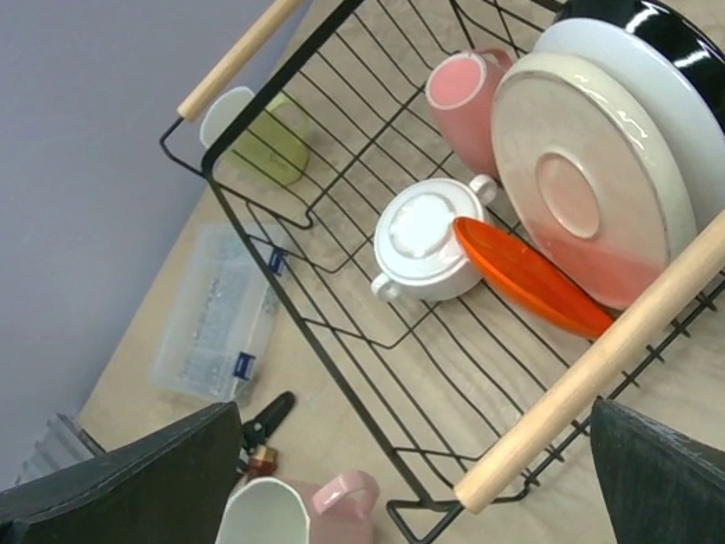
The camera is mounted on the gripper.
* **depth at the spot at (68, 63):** 71.3 cm
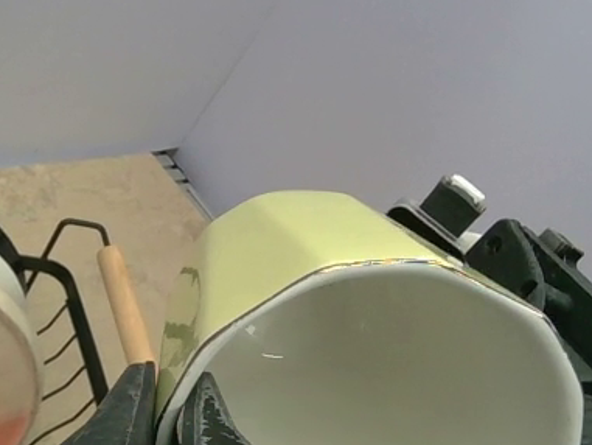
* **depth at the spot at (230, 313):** 11.8 cm
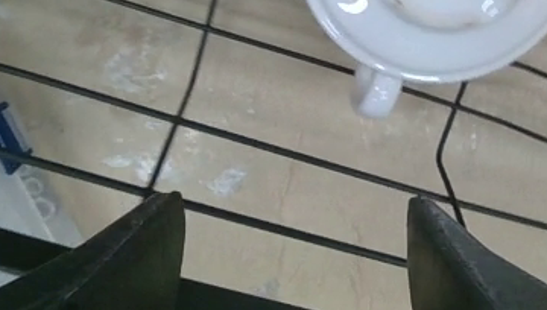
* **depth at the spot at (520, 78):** 30.7 cm
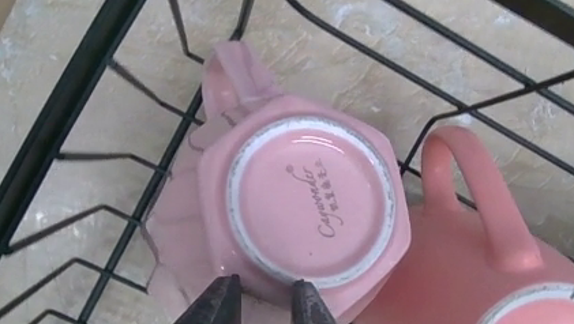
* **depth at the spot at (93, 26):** 13.2 cm
